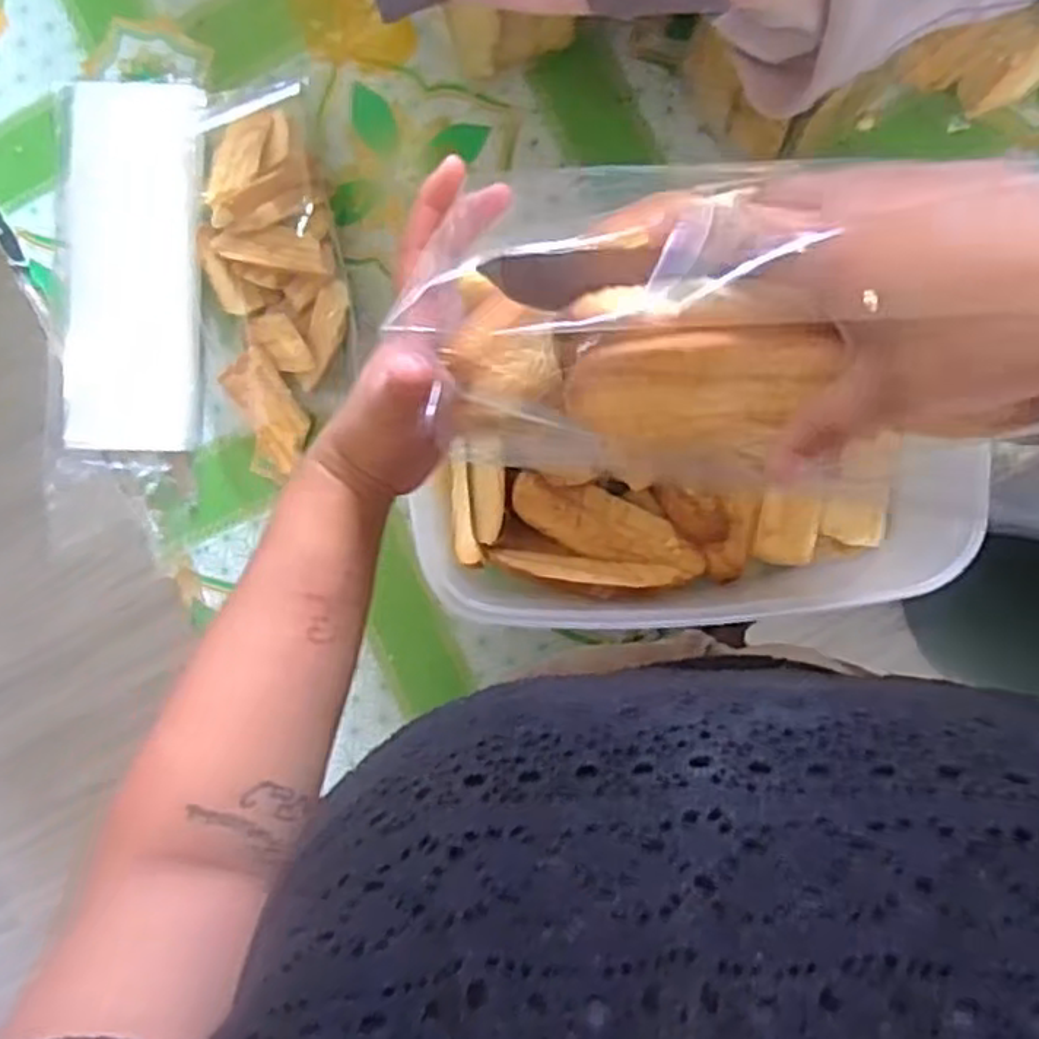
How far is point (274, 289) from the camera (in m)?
0.642
